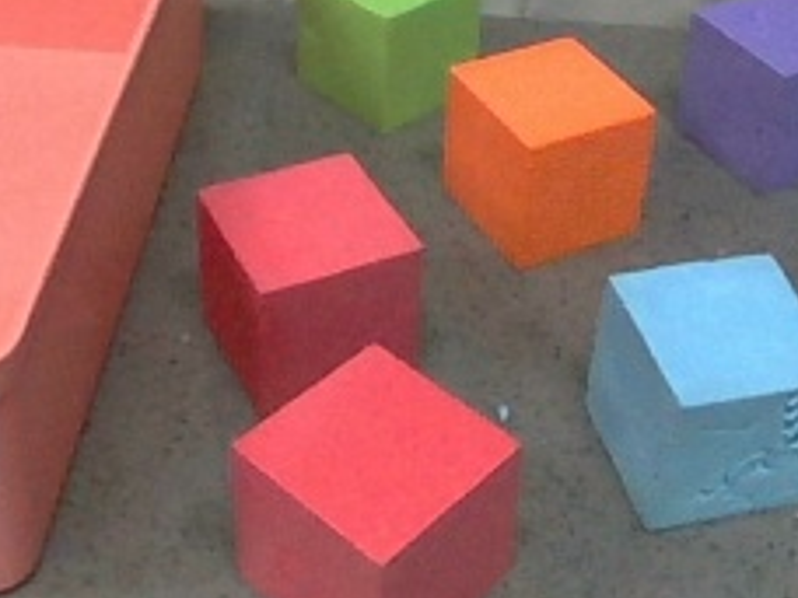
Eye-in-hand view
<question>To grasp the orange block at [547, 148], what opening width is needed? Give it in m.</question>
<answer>My estimate is 0.092 m.</answer>
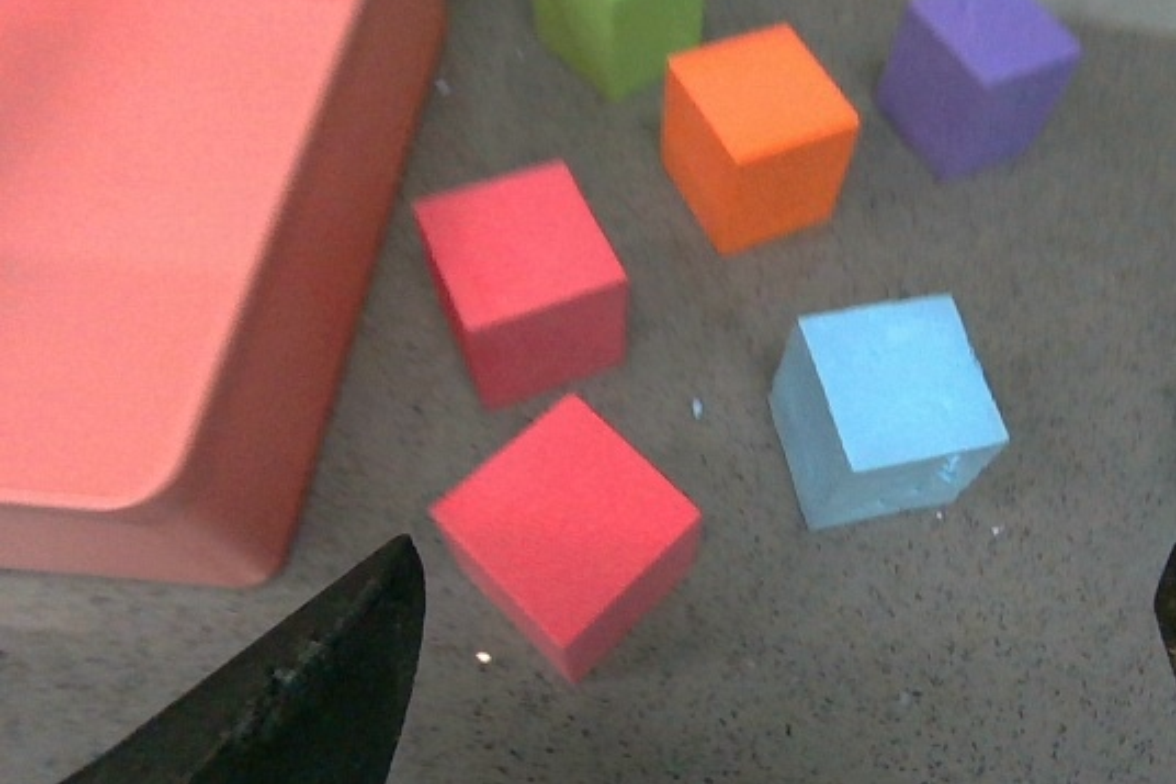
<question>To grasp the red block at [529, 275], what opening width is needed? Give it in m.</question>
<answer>My estimate is 0.060 m.</answer>
